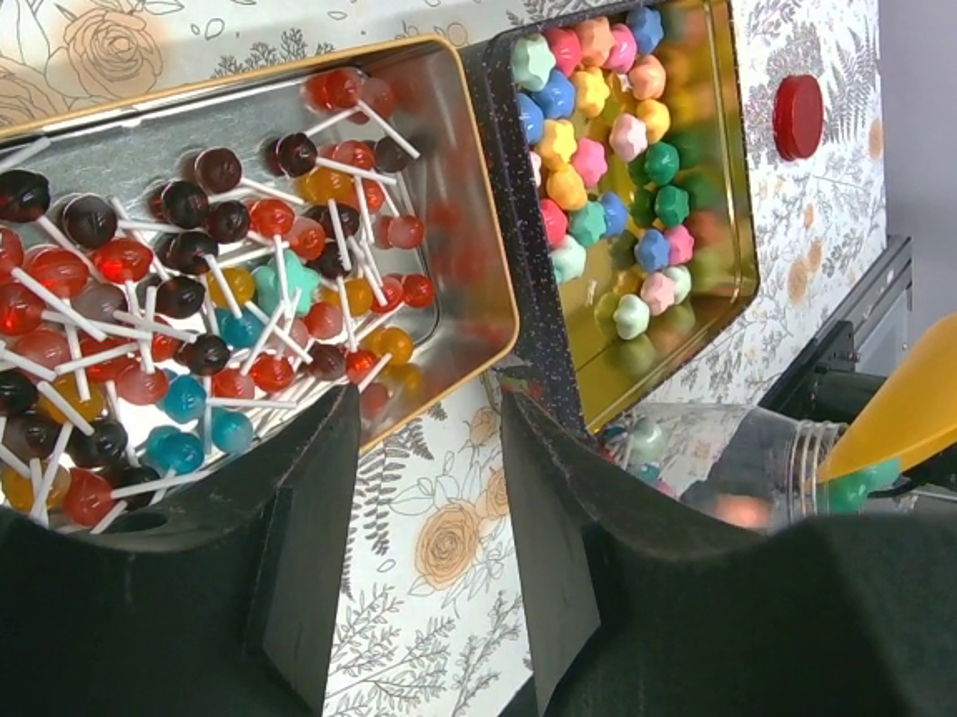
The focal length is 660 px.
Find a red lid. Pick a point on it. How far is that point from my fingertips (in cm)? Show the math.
Where the fingertips would meet: at (428, 402), depth ≈ 14.9 cm
Red lid: at (801, 108), depth ≈ 48.6 cm
Forward = object depth - fingertip depth = 48.6 - 14.9 = 33.7 cm
Right of the fingertips ≈ 27.7 cm
Down from the fingertips ≈ -18.0 cm
Total distance = sqrt(forward^2 + right^2 + down^2) = sqrt(33.7^2 + 27.7^2 + (-18.0)^2) = 47.2 cm
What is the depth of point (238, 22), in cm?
21.7
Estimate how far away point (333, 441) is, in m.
0.112
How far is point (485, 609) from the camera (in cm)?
32.8
